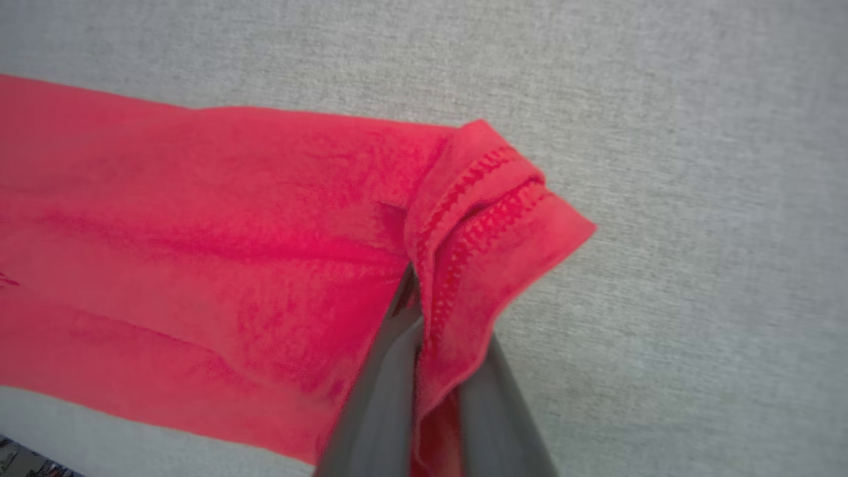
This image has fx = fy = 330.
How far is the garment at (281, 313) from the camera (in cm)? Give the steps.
Real size ~ 13.8 cm
Opposite edges: (269, 449), (301, 112)
Size in pixels = sqrt((301 - 269)**2 + (449 - 112)**2) = 339 px
Distance = focal length * real size / size in pixels = 330 * 13.8 / 339 = 13.4 cm
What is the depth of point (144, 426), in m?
0.14
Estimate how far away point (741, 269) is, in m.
0.11
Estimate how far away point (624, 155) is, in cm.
11.4
